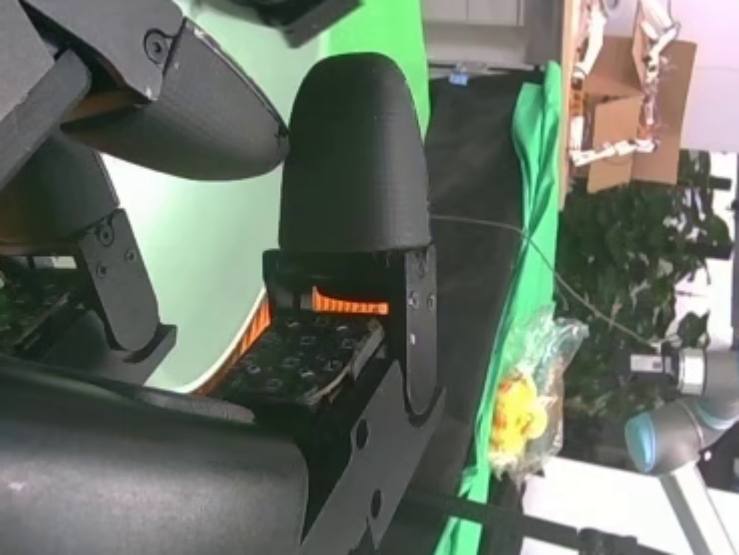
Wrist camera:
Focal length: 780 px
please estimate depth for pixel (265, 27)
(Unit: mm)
It's roughly 348 mm from the lens.

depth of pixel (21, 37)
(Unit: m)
Estimated at 0.083 m.

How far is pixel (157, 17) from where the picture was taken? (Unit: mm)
Somewhere near 99 mm.

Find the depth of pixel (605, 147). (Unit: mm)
2220 mm or so.

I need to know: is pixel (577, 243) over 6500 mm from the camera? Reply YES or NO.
NO.

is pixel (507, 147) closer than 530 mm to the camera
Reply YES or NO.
NO.

